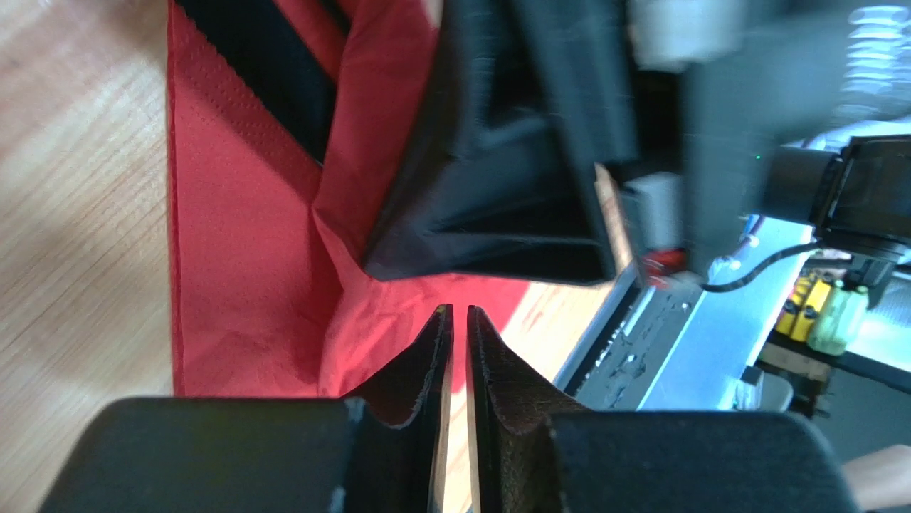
Which image half, left or right, should the arm drop a lid in so it is on the other side from the dark strip? Answer: right
Compared with the right side of the image, does the left side show more or less of the raised napkin seen at (235,268)? Answer: more
Would tapping the raised napkin seen at (235,268) from the left move it closer to the middle of the image? Answer: yes
Would the dark strip survive a crop that discards the left half of the image? Answer: no
